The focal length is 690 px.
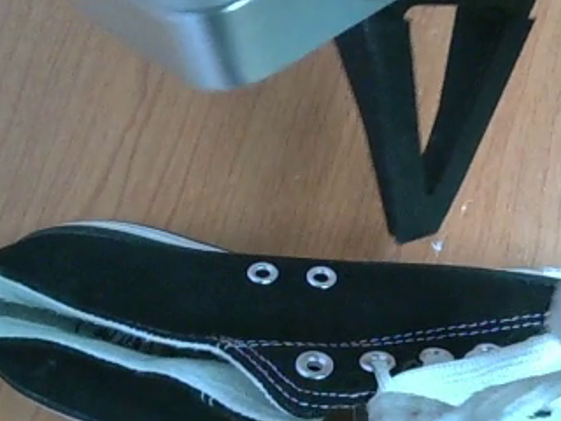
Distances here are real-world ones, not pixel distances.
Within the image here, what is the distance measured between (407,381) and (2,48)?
197 mm

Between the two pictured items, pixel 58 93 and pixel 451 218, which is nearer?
pixel 451 218

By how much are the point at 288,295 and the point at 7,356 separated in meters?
0.09

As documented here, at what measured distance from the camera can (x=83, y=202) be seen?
25.6 centimetres

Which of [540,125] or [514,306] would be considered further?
[540,125]

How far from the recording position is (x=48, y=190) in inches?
10.16

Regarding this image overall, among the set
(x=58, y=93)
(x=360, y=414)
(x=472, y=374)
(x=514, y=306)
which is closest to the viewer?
(x=360, y=414)

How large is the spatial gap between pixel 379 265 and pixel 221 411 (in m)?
0.06

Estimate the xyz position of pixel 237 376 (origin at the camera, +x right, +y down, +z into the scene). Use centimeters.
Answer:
(-1.1, 4.4, 18.7)

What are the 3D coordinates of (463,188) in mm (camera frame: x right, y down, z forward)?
(67, -8, 244)

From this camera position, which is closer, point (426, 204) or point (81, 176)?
point (426, 204)

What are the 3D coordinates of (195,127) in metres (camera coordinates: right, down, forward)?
(-0.030, -0.031, 0.258)

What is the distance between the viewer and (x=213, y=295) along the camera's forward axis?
0.20 m

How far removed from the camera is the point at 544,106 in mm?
246

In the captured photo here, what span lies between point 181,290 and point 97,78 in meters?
0.10

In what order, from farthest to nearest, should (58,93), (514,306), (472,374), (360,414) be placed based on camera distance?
(58,93), (514,306), (472,374), (360,414)

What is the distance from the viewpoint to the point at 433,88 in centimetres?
25.2

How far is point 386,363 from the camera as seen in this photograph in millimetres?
182

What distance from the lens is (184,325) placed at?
0.20 metres

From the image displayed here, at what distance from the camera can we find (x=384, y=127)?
14.8 cm

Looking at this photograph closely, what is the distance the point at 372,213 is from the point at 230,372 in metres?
0.09

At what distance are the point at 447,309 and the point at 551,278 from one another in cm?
3.6

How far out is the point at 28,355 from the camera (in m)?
0.21
